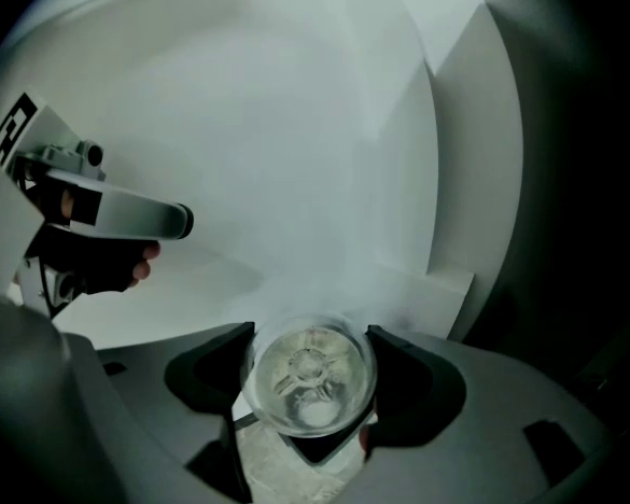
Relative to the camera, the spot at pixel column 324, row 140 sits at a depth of 10.7 inches.
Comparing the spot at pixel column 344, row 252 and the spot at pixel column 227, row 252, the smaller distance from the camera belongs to the spot at pixel column 227, row 252.
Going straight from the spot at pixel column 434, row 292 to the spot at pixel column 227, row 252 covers 17.1 inches.
